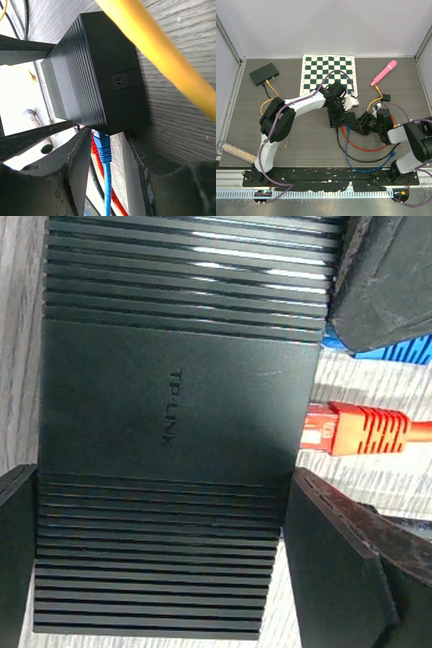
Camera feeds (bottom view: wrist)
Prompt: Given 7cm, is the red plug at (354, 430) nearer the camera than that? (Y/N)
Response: N

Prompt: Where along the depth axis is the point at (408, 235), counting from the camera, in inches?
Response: 4.0

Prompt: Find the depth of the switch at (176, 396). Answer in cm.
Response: 12.6

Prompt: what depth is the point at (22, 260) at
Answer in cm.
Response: 13.1

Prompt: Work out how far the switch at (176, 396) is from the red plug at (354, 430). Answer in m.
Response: 0.052

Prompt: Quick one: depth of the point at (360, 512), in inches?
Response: 4.2

